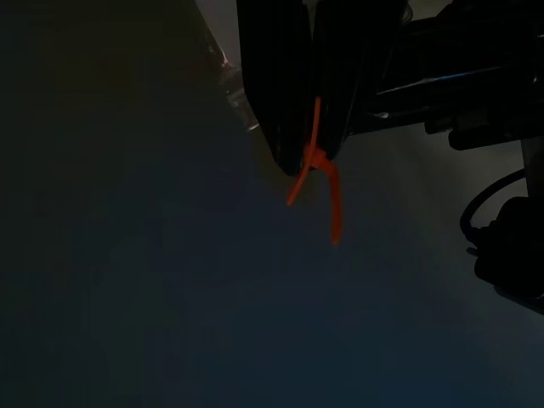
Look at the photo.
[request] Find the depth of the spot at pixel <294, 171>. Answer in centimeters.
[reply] 9.4 cm.
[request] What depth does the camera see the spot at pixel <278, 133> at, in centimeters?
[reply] 8.2 cm.
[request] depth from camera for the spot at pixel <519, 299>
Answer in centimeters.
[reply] 13.6 cm.
